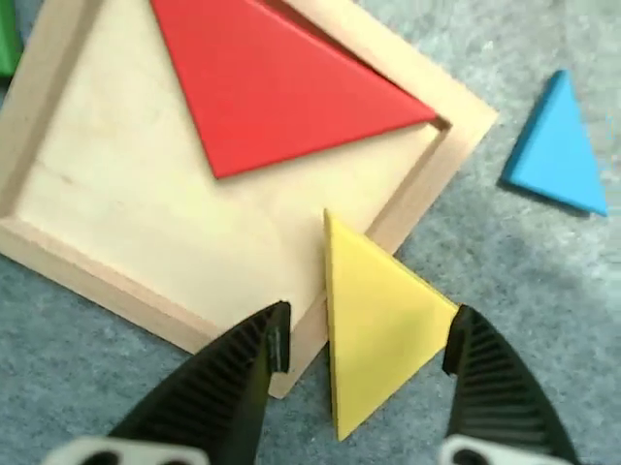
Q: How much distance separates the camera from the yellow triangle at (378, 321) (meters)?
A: 0.140
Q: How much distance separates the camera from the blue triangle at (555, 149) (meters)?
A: 0.132
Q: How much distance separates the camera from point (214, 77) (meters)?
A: 0.124
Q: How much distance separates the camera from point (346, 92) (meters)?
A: 0.126
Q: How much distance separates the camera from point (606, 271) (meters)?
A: 0.154
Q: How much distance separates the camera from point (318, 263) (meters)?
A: 0.150
